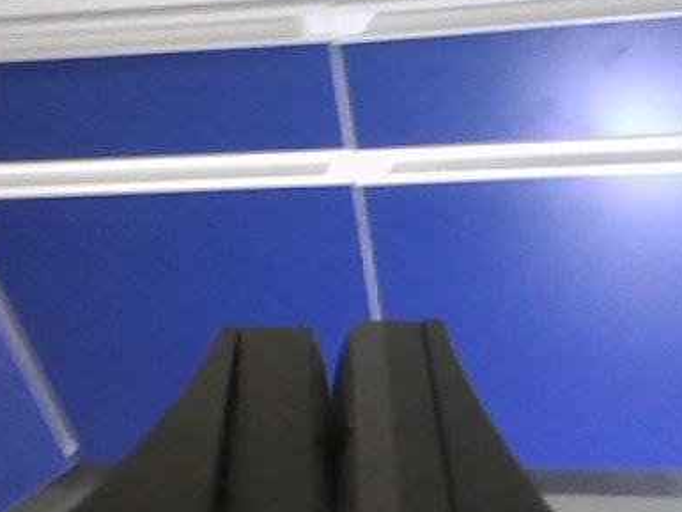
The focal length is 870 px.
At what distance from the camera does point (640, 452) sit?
0.990 metres

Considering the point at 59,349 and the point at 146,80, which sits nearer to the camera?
the point at 146,80

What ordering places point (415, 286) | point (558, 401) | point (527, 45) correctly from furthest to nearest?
point (558, 401), point (415, 286), point (527, 45)

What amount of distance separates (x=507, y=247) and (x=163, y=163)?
320mm

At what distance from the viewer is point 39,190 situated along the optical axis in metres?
0.816

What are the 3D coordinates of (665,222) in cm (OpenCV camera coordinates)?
(27.9, -3.0, 76.2)

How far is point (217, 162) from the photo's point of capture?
0.771 meters

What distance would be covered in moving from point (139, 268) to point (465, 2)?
428 mm

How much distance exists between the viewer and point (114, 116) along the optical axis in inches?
29.45

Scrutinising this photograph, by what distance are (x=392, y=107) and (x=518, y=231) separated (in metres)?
0.171

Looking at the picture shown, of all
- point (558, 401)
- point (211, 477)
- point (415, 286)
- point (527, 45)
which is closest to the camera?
point (211, 477)

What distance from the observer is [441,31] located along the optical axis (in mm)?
655

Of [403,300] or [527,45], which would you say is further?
[403,300]

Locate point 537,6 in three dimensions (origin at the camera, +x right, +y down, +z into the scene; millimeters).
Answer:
(146, -184, 635)

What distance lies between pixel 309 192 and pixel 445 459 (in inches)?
27.49

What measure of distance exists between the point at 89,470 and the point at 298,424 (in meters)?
1.129

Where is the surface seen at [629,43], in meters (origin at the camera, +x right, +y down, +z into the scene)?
(0.217, -0.160, 0.649)

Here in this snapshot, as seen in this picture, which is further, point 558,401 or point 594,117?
point 558,401

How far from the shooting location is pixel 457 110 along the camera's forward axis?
2.324 ft

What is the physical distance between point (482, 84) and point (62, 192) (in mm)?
401

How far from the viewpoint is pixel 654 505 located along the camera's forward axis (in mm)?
1058

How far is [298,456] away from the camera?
0.094m

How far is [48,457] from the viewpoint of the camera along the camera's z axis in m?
1.092
